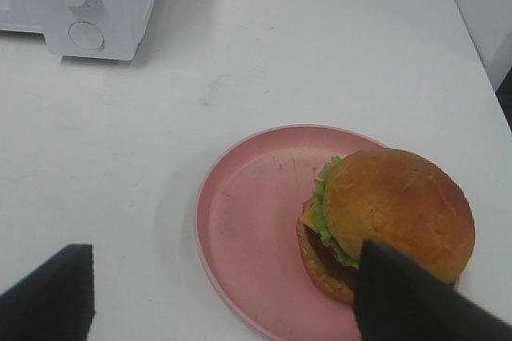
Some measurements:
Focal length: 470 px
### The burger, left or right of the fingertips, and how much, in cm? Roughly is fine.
11 to the right

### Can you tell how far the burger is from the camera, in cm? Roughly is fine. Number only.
31

